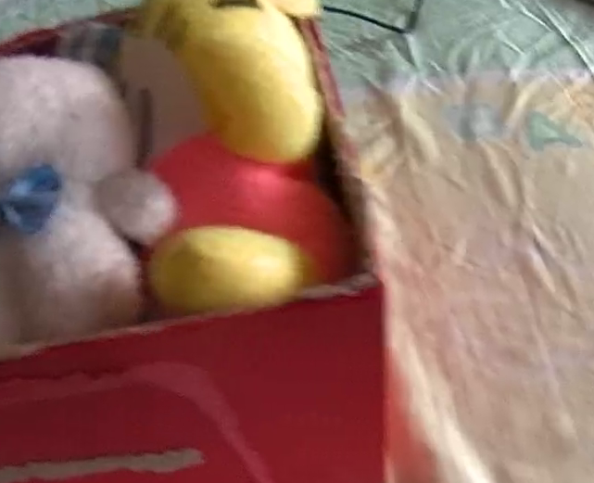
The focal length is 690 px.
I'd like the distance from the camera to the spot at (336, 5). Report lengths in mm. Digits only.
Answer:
551
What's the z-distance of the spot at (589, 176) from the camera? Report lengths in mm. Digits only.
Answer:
386
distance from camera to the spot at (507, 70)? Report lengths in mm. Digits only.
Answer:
463
